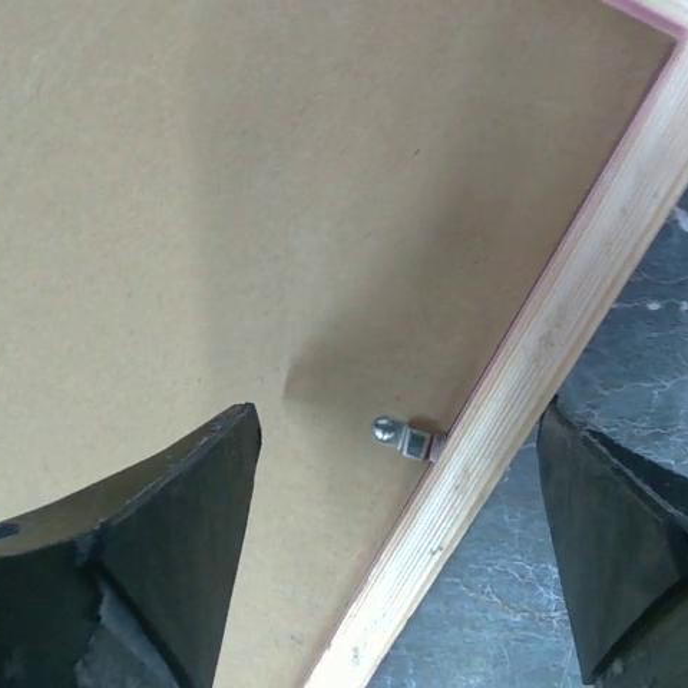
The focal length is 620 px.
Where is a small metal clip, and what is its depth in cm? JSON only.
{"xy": [420, 445], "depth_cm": 17.1}
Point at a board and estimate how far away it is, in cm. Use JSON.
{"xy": [171, 208], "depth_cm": 16.5}
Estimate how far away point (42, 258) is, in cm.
17.6
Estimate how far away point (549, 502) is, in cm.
13.4
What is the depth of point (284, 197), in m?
0.159
